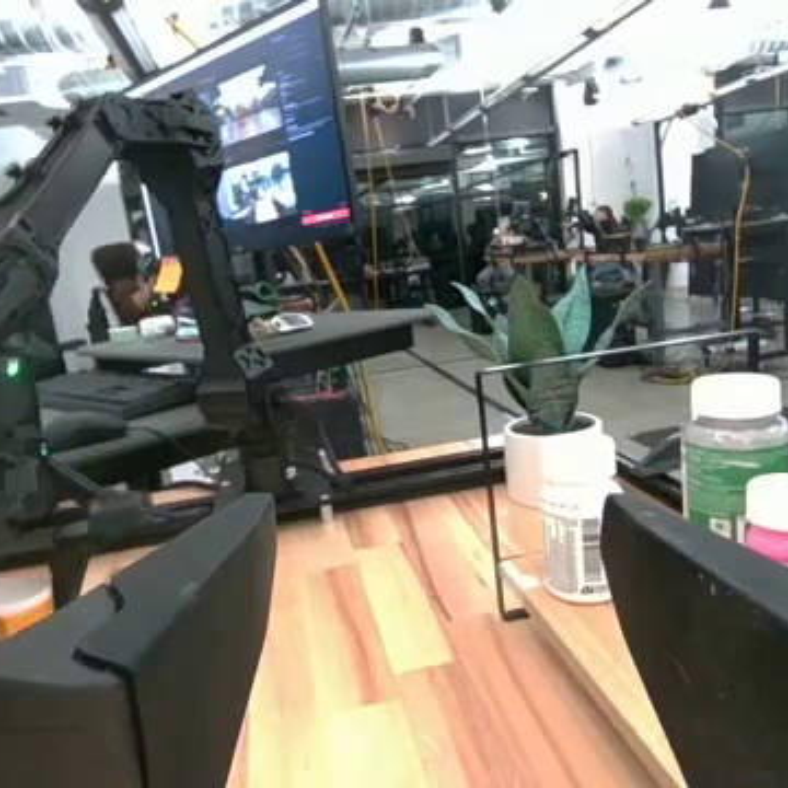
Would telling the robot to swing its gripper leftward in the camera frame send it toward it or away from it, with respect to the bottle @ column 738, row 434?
away from it
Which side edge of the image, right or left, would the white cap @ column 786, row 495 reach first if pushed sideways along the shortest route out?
right
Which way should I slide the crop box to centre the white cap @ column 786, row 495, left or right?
right
